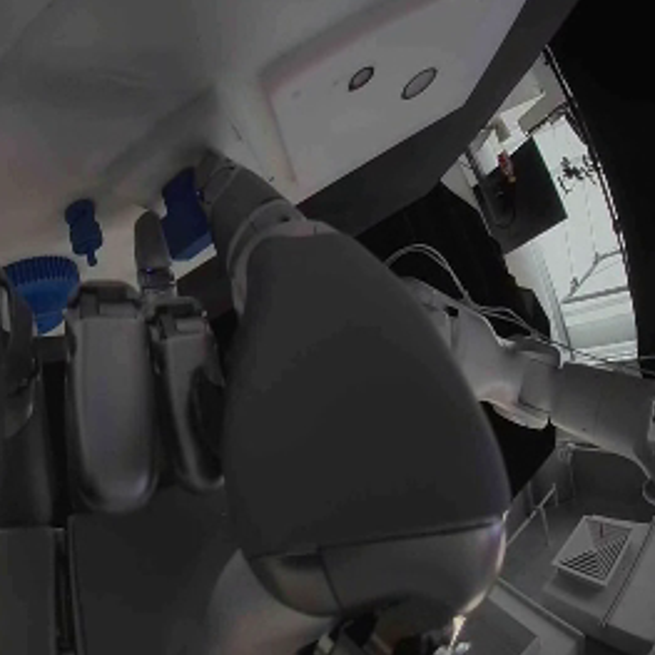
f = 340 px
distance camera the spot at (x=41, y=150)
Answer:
approximately 7.0 cm
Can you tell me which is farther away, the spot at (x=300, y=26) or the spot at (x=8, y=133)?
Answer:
the spot at (x=300, y=26)
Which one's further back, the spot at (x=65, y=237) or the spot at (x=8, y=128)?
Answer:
the spot at (x=65, y=237)
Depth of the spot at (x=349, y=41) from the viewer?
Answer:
approximately 10.5 cm
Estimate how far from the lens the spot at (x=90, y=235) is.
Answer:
approximately 10.7 cm
